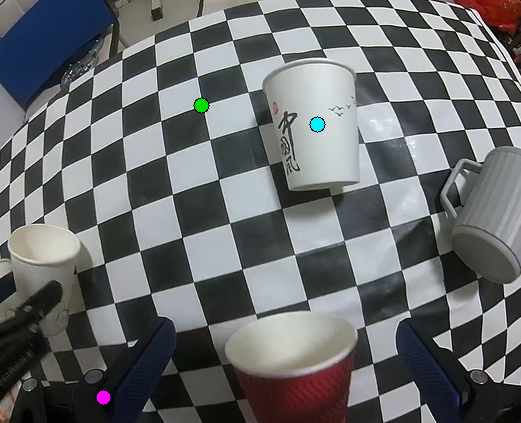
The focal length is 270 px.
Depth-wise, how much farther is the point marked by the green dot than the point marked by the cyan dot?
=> Roughly 7.4 centimetres farther from the camera.
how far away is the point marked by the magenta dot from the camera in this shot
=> Roughly 5.8 centimetres from the viewpoint.
